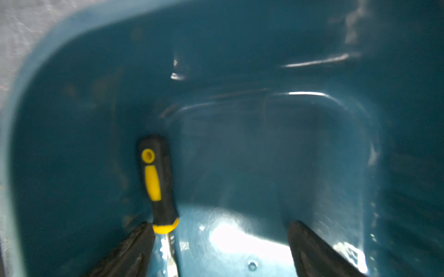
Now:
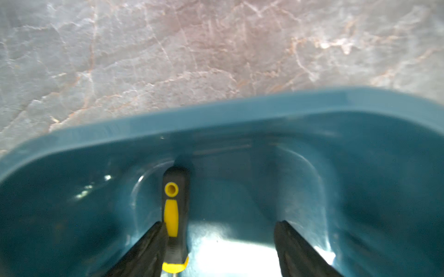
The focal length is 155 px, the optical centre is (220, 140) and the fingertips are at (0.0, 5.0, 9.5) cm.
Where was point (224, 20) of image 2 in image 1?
out of view
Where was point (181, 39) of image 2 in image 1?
out of view
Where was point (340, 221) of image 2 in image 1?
[382, 207]
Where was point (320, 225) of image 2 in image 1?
[355, 215]
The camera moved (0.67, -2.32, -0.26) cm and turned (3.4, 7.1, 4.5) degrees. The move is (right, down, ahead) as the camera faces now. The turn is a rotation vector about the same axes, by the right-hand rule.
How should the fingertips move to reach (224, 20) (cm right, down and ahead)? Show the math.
In image 1: out of view, so can't triangulate
Estimated depth: about 10.2 cm
Right of the camera: about 0.3 cm
Down from the camera: about -7.4 cm
Offset = (right, down, depth) - fingertips = (0.3, -7.4, 10.2) - (0.0, 5.0, 9.5) = (0.3, -12.4, 0.7) cm
Would the fingertips close on that exact spot? no
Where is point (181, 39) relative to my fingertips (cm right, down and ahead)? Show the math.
In image 1: out of view, so can't triangulate
Estimated depth: about 10.5 cm
Right of the camera: about -2.6 cm
Down from the camera: about -6.4 cm
Offset = (right, down, depth) - fingertips = (-2.6, -6.4, 10.5) - (0.0, 5.0, 9.5) = (-2.6, -11.4, 1.0) cm
Would the fingertips close on that exact spot? no
